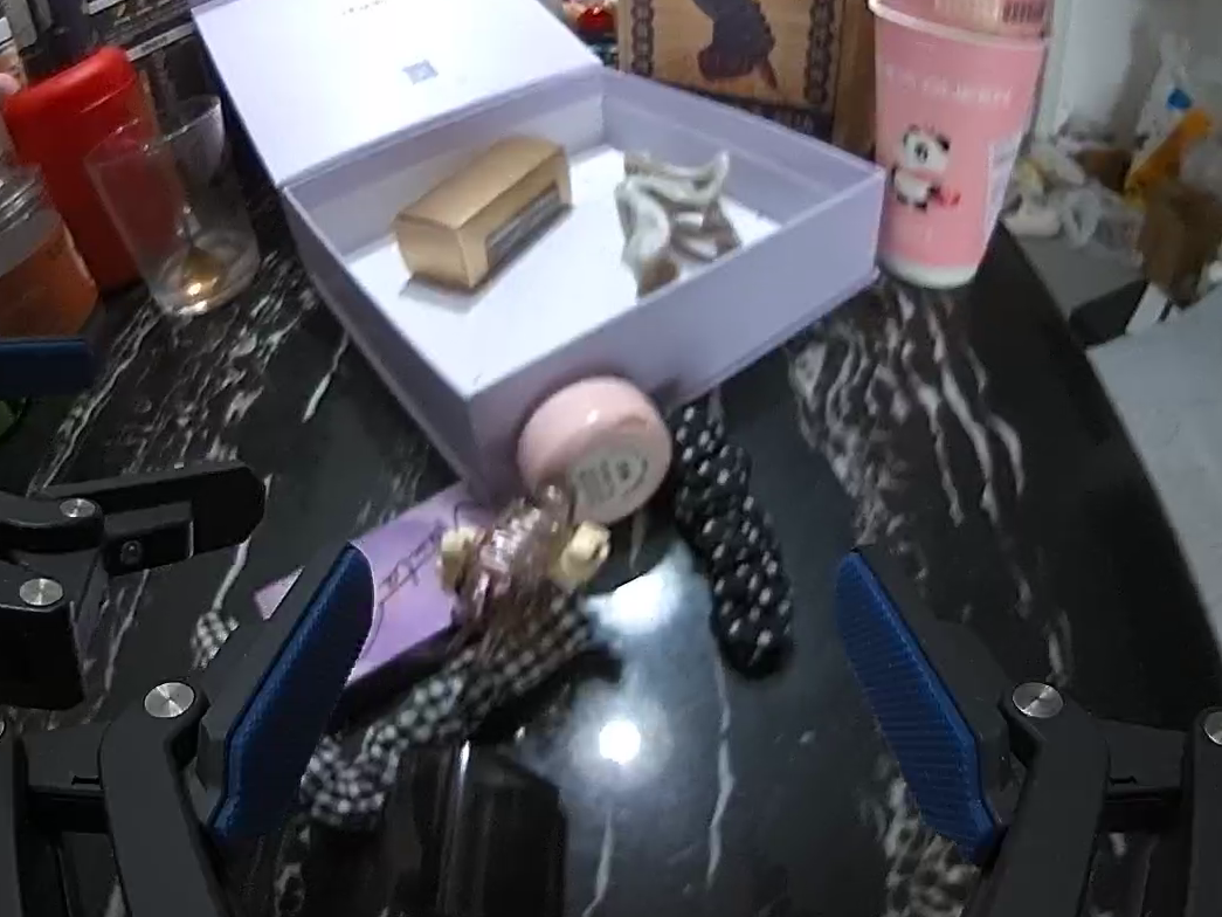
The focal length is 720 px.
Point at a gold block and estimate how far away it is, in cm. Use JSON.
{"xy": [485, 222], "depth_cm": 34.9}
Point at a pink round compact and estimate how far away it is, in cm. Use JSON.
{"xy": [596, 450], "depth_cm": 22.1}
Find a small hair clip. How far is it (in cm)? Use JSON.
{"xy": [520, 550], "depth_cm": 18.9}
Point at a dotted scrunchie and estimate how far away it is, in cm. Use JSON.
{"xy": [737, 562], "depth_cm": 20.3}
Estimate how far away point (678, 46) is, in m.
0.408
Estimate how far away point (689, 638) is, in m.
0.211
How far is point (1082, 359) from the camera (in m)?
0.285
